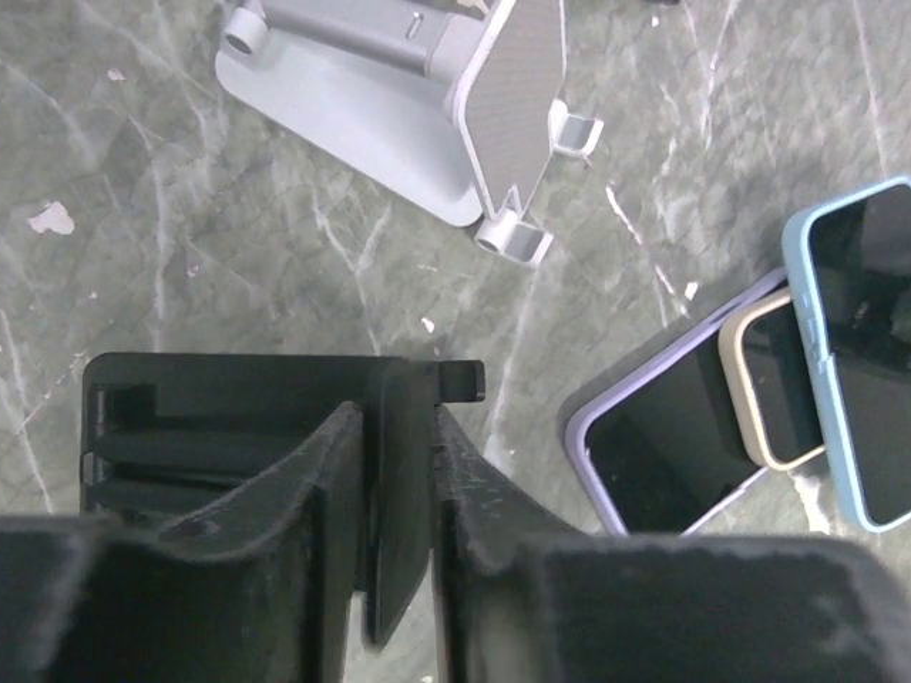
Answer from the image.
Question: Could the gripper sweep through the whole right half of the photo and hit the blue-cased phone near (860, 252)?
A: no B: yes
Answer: B

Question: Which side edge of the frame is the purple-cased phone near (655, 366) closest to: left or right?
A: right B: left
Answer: A

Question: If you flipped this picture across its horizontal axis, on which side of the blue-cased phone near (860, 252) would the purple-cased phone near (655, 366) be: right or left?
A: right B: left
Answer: B

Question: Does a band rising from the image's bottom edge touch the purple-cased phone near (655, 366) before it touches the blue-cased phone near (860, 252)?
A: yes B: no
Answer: A

